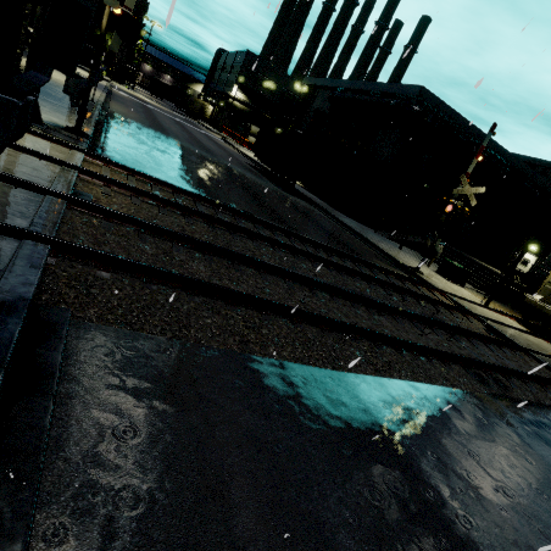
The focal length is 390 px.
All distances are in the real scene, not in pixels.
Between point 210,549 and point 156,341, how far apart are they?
8.49ft

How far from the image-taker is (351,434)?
487 centimetres

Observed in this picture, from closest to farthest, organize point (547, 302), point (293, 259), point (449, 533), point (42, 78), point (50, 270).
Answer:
point (42, 78)
point (449, 533)
point (50, 270)
point (293, 259)
point (547, 302)

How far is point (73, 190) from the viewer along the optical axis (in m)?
8.35

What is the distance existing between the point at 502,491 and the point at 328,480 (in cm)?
303

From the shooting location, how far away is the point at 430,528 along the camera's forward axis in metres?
3.95

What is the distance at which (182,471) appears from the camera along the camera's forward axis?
10.7 ft

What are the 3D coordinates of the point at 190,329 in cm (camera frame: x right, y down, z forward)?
(-116, 76, 533)

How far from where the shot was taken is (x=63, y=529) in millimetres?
2471

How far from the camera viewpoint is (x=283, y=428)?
4.38m

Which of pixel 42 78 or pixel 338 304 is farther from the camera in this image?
pixel 338 304

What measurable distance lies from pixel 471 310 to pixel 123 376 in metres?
16.2

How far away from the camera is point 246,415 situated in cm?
431

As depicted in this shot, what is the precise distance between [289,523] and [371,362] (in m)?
4.26

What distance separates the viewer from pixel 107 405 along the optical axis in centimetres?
358

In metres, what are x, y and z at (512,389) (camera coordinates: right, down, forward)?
(6.00, 2.90, 9.64)

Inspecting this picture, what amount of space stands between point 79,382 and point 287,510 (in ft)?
7.42

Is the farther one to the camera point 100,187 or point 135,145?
point 135,145

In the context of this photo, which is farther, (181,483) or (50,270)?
(50,270)

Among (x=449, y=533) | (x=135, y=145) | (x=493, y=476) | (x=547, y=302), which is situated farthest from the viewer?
(x=547, y=302)

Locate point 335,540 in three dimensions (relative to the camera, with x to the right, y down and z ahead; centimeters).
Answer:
(53, 233, 330)

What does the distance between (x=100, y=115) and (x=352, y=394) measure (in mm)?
20987

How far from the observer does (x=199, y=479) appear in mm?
3264
